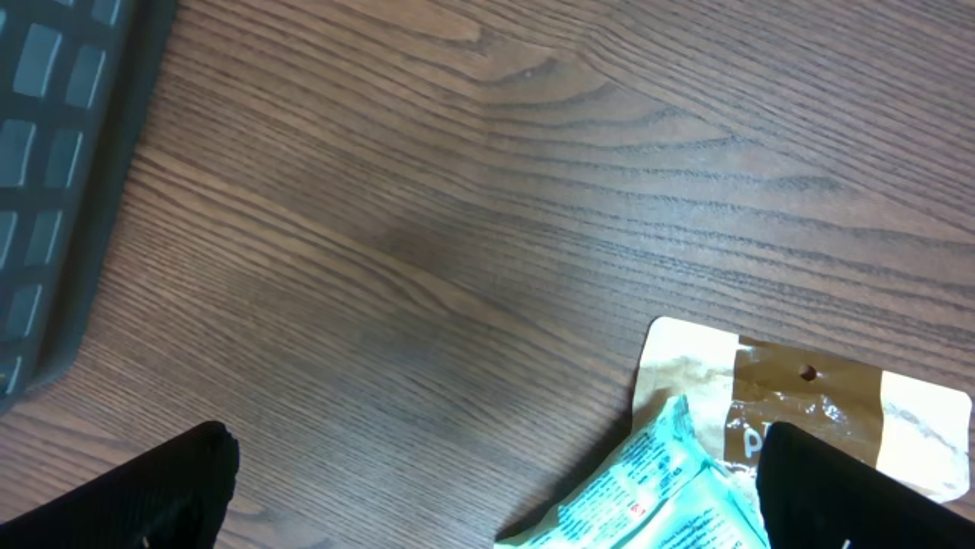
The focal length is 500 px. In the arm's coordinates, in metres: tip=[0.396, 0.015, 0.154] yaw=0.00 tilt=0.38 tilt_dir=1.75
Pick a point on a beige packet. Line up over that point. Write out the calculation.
Beige packet: pixel (888, 417)
Where the gripper would land: (508, 315)
Error right in the image ≈ 0.186 m
Error up in the image ≈ -0.043 m
Image right, in the arm's axes = (cos(yaw), sin(yaw)) = (cos(0.00), sin(0.00)) = (1.000, 0.000)
Image up, in the arm's axes = (-sin(yaw), cos(yaw)) = (0.000, 1.000)
Move = error right * image right + error up * image up = 0.186 * (1.000, 0.000) + (-0.043) * (0.000, 1.000) = (0.186, -0.043) m
New position = tip + move = (0.396, 0.015) + (0.186, -0.043) = (0.582, -0.028) m
Length of the move = sqrt(0.186^2 + (-0.043)^2) = 0.191 m
Already lined up (within 0.02 m)? 0.191 >= 0.02, so no
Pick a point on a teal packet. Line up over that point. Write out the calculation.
Teal packet: pixel (658, 500)
Where the gripper would land: (508, 315)
Error right in the image ≈ 0.071 m
Error up in the image ≈ -0.077 m
Image right, in the arm's axes = (cos(yaw), sin(yaw)) = (cos(0.00), sin(0.00)) = (1.000, 0.000)
Image up, in the arm's axes = (-sin(yaw), cos(yaw)) = (0.000, 1.000)
Move = error right * image right + error up * image up = 0.071 * (1.000, 0.000) + (-0.077) * (0.000, 1.000) = (0.071, -0.077) m
New position = tip + move = (0.396, 0.015) + (0.071, -0.077) = (0.467, -0.062) m
Length of the move = sqrt(0.071^2 + (-0.077)^2) = 0.105 m
Already lined up (within 0.02 m)? 0.105 >= 0.02, so no
